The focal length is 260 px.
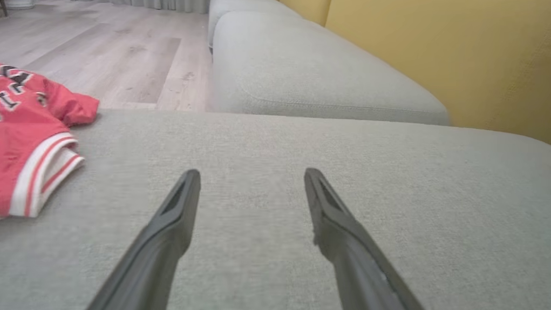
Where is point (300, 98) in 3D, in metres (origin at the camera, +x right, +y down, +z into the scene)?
(0.052, -0.121, 0.566)

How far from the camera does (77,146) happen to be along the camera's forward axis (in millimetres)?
244

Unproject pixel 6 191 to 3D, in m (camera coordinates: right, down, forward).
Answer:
(-0.190, 0.026, 0.164)

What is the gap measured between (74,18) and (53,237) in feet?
9.587

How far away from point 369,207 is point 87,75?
1525 millimetres

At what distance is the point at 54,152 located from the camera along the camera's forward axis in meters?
0.205

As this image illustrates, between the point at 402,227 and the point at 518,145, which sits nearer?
the point at 402,227

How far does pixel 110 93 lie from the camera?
1141 mm

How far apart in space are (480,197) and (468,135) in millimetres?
214

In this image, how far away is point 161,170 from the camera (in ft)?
0.796

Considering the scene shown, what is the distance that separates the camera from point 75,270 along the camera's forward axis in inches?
6.09

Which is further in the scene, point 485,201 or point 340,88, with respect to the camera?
point 340,88

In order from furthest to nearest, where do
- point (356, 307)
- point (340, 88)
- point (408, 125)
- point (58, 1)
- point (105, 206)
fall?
point (58, 1), point (340, 88), point (408, 125), point (105, 206), point (356, 307)

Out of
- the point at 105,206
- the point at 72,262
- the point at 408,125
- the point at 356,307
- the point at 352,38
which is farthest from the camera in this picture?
the point at 352,38

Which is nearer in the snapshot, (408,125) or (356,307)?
(356,307)

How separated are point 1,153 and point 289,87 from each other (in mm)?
488

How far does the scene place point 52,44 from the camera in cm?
155.0

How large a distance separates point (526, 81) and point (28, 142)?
0.887 metres

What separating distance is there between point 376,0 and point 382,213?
3.700 ft

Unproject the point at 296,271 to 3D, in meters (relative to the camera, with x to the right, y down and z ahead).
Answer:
(0.014, 0.081, 0.185)

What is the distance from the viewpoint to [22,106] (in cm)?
23.4

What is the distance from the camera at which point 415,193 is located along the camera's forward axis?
0.917 ft

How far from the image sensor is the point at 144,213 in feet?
0.655
